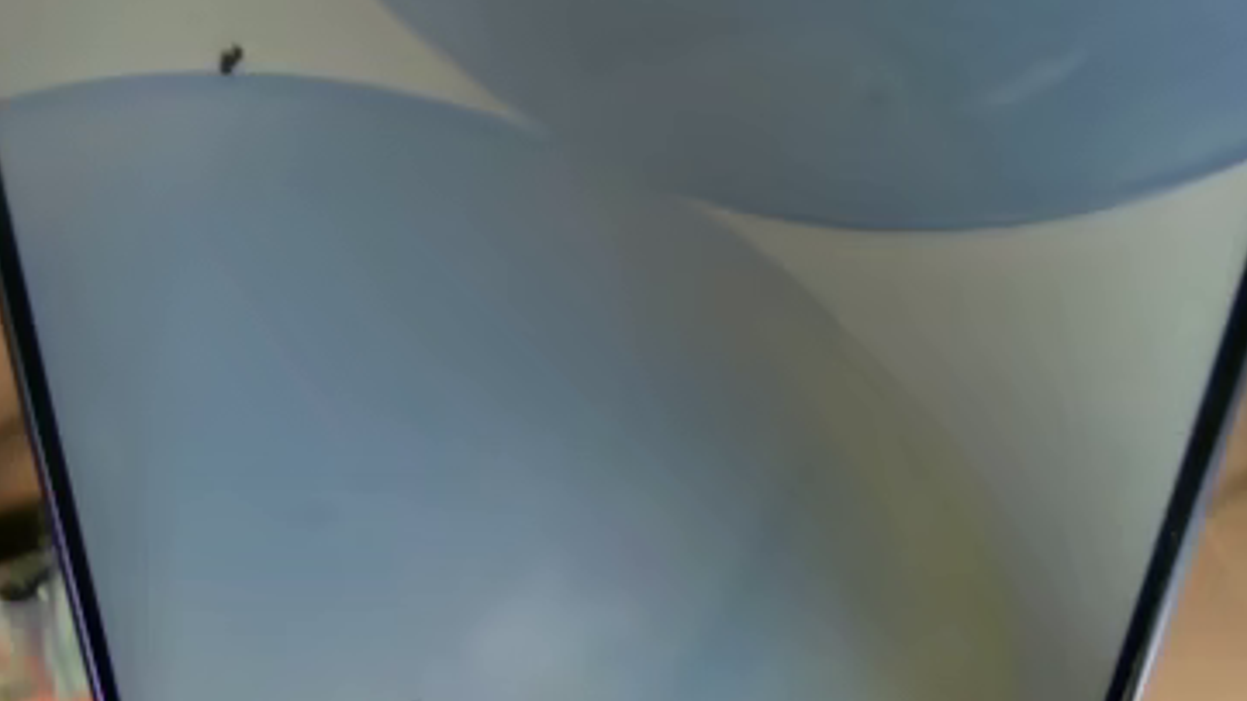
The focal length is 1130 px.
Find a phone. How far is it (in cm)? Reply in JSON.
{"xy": [644, 153], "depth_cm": 6.4}
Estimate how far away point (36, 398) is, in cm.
7.2
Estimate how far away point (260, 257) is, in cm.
6.7
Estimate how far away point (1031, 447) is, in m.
0.072
